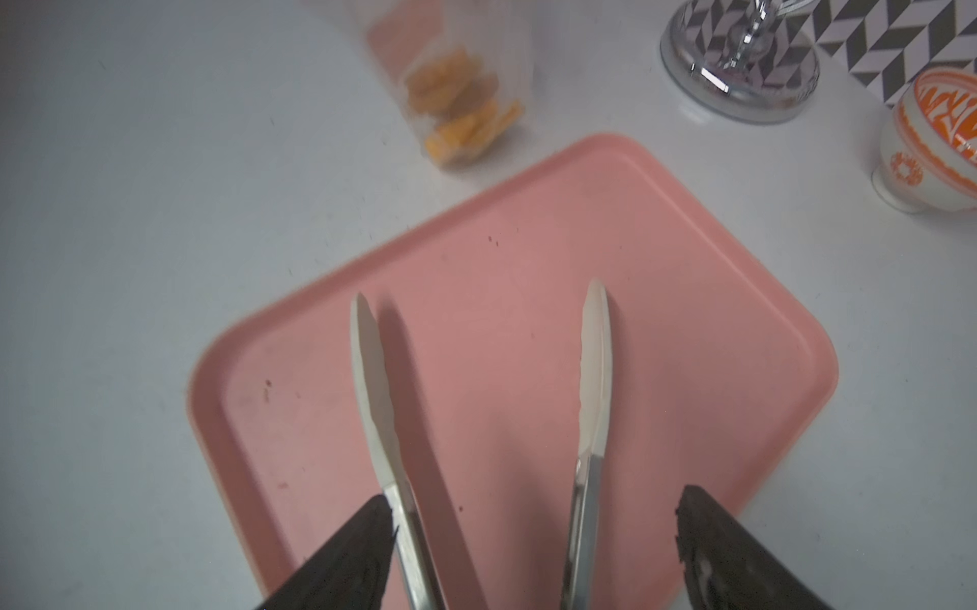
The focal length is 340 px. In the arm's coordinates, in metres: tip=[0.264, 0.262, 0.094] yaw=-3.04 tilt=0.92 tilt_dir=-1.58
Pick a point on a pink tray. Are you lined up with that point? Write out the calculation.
Pink tray: pixel (714, 328)
Spot straight below the gripper: (494, 506)
Gap right in the image ≈ 0.141 m
Gap up in the image ≈ 0.097 m
Image right, in the arm's axes = (cos(yaw), sin(yaw)) = (cos(-3.04), sin(-3.04)) = (-0.995, -0.101)
Image up, in the arm's axes = (-sin(yaw), cos(yaw)) = (0.101, -0.995)
Move = gap right × image right + gap up × image up = 0.141 × (-0.995, -0.101) + 0.097 × (0.101, -0.995) = (-0.130, -0.111) m
New position = tip + move = (0.264, 0.262) + (-0.130, -0.111) = (0.134, 0.151) m
Length of the move = √((-0.130)² + (-0.111)²) = 0.171 m
Lined up (within 0.02 m)? 0.171 ≥ 0.02, so no
